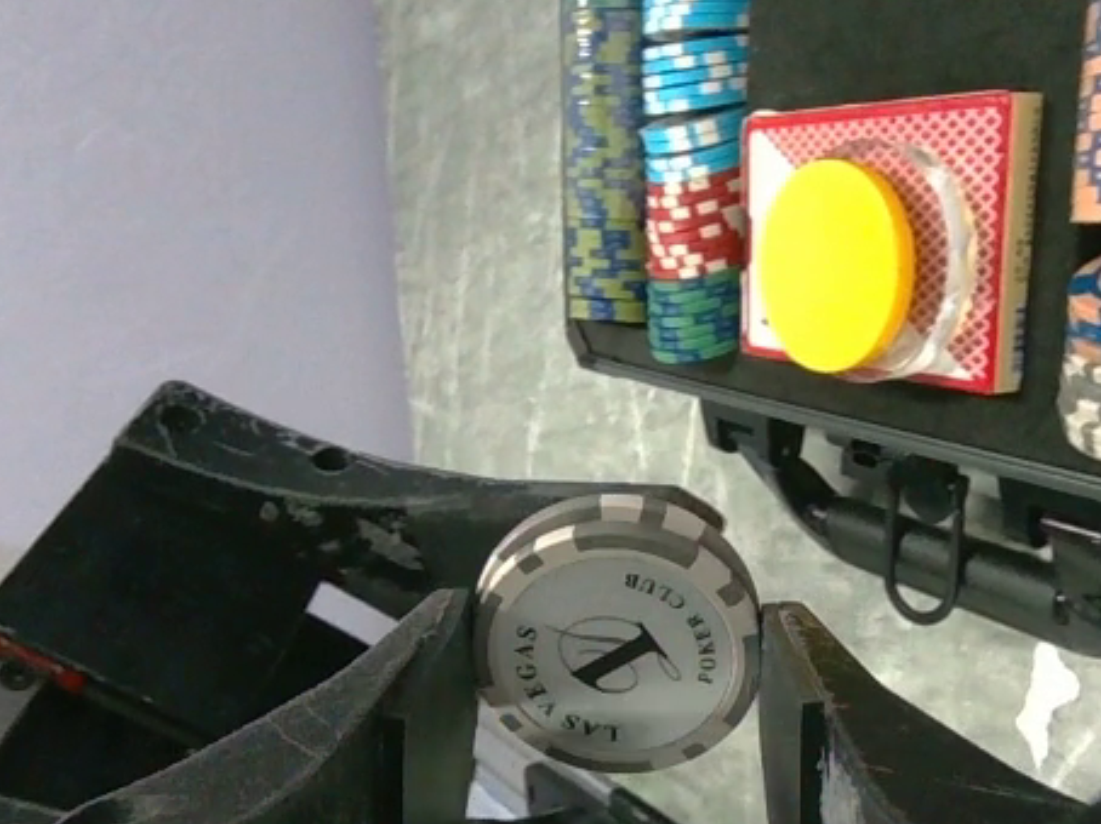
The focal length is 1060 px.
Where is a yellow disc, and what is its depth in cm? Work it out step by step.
Location: (840, 236)
Opposite edges: (835, 161), (835, 372)
Span in pixels = 372 - 161 = 211 px
Real span ≈ 4.8 cm
Depth = focal length * real span / span in pixels = 1060 * 4.8 / 211 = 24.1 cm
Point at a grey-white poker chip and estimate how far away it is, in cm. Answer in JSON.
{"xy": [617, 631], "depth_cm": 14.5}
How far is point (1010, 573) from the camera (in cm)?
28.5
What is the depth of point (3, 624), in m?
0.187
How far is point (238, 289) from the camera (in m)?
0.659
